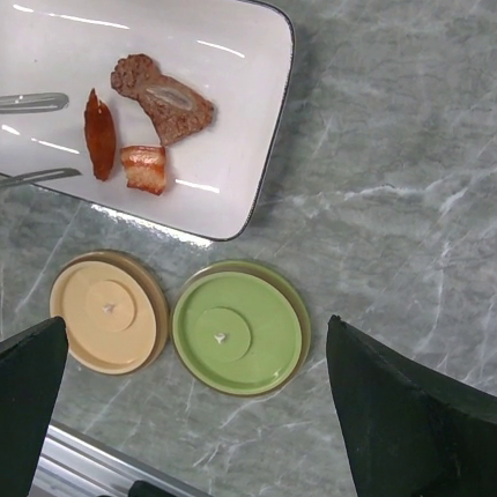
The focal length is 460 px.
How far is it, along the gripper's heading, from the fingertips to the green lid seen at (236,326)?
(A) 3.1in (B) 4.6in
B
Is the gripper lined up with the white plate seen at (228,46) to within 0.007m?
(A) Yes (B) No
B
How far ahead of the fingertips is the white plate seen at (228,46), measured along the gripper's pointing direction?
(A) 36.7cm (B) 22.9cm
B
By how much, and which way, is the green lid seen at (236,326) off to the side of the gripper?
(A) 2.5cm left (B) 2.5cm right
B
